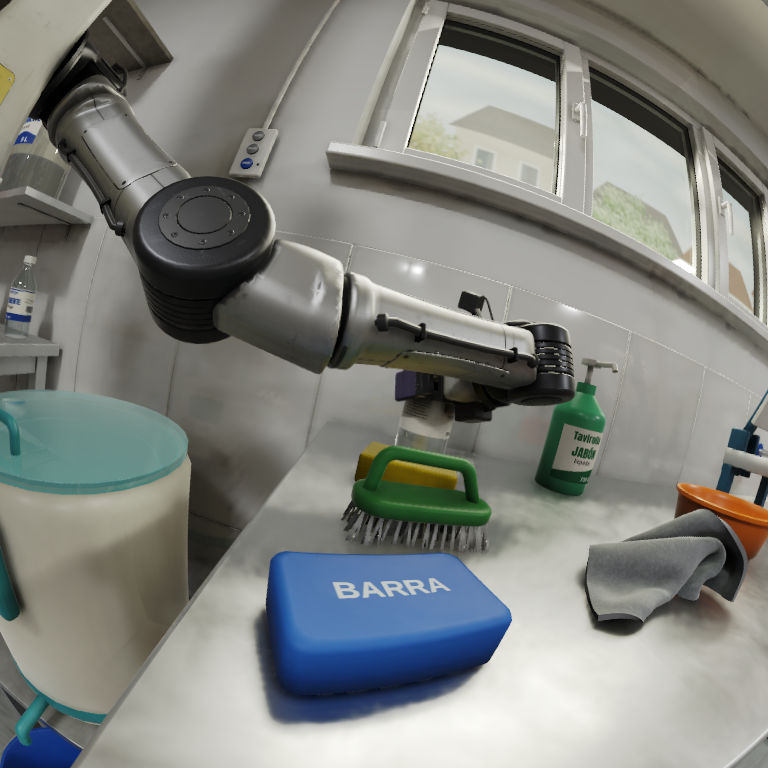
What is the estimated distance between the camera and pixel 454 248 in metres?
0.603

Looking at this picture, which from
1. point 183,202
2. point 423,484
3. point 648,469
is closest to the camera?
point 183,202

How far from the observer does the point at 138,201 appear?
0.186 m

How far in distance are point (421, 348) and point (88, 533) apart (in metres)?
0.339

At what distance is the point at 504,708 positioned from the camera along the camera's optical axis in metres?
0.094

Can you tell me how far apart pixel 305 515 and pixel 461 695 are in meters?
0.171

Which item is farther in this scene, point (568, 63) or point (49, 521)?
point (568, 63)

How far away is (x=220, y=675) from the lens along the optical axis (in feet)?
0.287

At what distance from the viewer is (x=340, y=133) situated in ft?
1.903

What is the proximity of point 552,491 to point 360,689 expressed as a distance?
43.7cm

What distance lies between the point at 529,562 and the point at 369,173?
66.0cm

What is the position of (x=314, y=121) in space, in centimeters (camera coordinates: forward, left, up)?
(57.6, 14.5, 54.8)

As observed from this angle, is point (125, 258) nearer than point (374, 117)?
Yes

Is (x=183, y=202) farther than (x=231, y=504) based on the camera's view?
No

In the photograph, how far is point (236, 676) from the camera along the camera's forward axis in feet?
0.294

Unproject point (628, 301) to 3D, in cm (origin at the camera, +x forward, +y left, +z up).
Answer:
(61.6, -53.2, 17.9)

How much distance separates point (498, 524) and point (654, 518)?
30.4 centimetres

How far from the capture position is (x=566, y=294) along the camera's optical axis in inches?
24.13

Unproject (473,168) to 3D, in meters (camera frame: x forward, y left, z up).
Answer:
(0.651, -0.197, 0.475)

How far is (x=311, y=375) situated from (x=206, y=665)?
54.3cm

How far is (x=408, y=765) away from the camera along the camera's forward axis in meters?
0.065

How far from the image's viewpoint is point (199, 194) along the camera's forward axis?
18.8cm

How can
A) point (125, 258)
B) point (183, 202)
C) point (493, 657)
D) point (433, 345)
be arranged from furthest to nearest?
point (125, 258) > point (433, 345) > point (183, 202) > point (493, 657)
